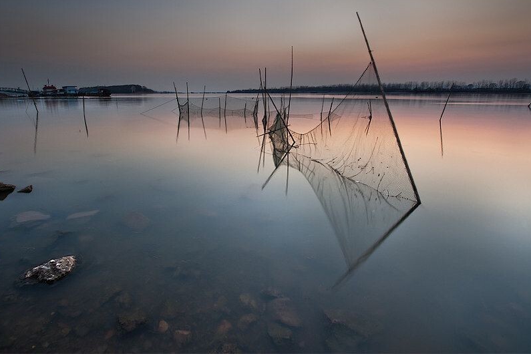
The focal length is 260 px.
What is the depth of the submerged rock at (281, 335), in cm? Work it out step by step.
Endpoints: (267, 333), (292, 333)
Real size: about 22.9 cm
Size in pixels = 292 - 267 = 25 px
Depth = focal length * real size / size in pixels = 260 * 22.9 / 25 = 238.2 cm
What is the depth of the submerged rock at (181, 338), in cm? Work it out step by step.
Endpoints: (173, 336), (191, 336)
Real size: about 16.1 cm
Size in pixels = 191 - 173 = 18 px
Depth = focal length * real size / size in pixels = 260 * 16.1 / 18 = 232.6 cm
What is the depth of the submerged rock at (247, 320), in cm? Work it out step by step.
Endpoints: (238, 328), (256, 314)
Real size: about 21.0 cm
Size in pixels = sqrt((256 - 238)^2 + (328 - 314)^2) = 23 px
Depth = focal length * real size / size in pixels = 260 * 21.0 / 23 = 237.4 cm
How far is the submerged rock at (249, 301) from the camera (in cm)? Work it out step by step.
Endpoints: (239, 296), (259, 306)
Real size: about 22.9 cm
Size in pixels = sqrt((259 - 239)^2 + (306 - 296)^2) = 22 px
Depth = focal length * real size / size in pixels = 260 * 22.9 / 22 = 270.6 cm
